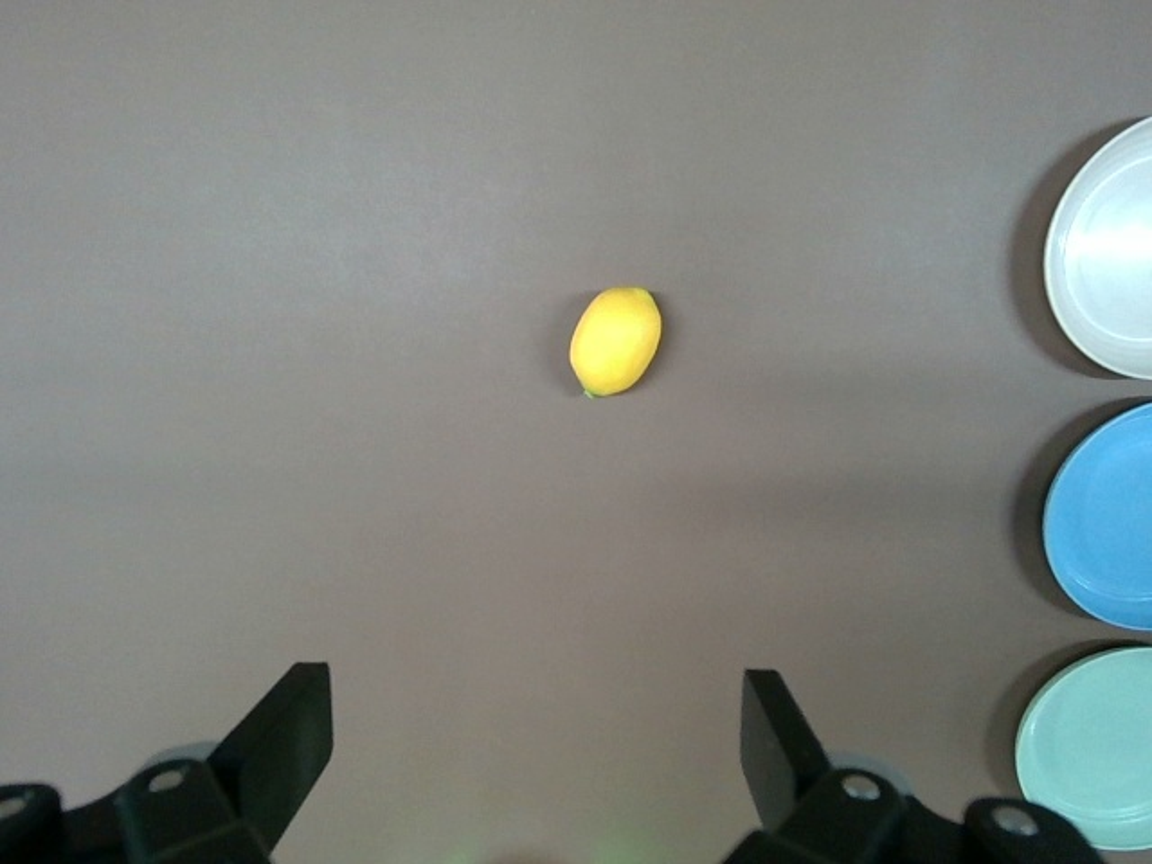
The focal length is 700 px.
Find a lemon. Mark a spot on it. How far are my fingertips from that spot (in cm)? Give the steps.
Where the fingertips would meet: pixel (537, 703), depth ≈ 16.4 cm
Lemon: pixel (618, 332), depth ≈ 51.7 cm
Ahead = object depth − fingertip depth = 51.7 − 16.4 = 35.3 cm
Right of the fingertips ≈ 3.7 cm
Down from the fingertips ≈ -14.2 cm
Distance = √(ahead² + right² + down²) = √(35.3² + 3.7² + (-14.2)²) = 38.2 cm
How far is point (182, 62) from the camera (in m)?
0.545
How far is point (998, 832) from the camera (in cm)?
9.4
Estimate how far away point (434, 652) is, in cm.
63.9
